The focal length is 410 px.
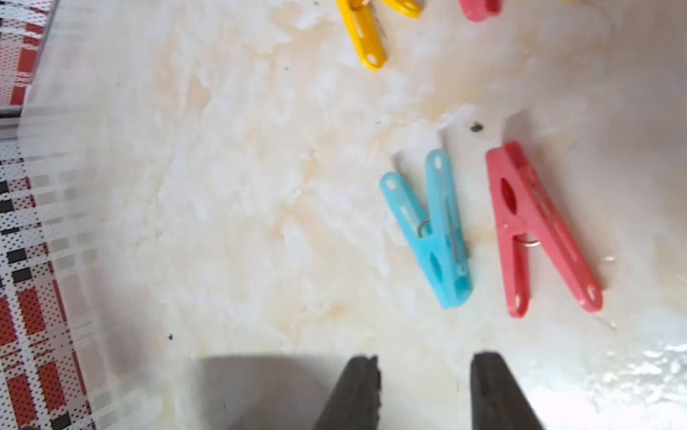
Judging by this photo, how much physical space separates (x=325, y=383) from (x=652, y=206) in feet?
0.65

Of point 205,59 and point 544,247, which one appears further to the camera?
point 205,59

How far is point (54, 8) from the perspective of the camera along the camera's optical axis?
52.0 centimetres

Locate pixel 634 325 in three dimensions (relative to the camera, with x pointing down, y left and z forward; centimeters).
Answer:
(3.2, -9.1, 11.8)

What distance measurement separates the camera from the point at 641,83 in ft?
0.33

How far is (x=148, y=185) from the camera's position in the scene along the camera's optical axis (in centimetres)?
38.7

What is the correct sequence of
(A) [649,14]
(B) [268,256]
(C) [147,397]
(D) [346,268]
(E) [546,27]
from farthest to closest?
(C) [147,397] → (B) [268,256] → (D) [346,268] → (E) [546,27] → (A) [649,14]

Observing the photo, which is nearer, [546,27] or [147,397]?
[546,27]

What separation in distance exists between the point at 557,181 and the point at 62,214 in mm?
672

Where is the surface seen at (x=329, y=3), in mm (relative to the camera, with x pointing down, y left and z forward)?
(-92, 6, 182)

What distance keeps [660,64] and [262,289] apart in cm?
24.6

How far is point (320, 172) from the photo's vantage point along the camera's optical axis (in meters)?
0.21

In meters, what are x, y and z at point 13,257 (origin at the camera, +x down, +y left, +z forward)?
(0.053, 0.516, 0.774)

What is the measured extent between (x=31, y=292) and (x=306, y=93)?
757 millimetres

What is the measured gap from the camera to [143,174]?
39.0cm

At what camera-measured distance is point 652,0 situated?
0.302ft

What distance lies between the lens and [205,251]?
334 mm

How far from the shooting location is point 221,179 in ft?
0.96

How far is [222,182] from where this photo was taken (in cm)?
29.3

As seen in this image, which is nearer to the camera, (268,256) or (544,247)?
(544,247)

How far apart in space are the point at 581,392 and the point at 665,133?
0.287 ft

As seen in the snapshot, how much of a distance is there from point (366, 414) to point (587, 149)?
95mm

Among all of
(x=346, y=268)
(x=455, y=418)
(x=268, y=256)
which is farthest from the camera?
(x=268, y=256)
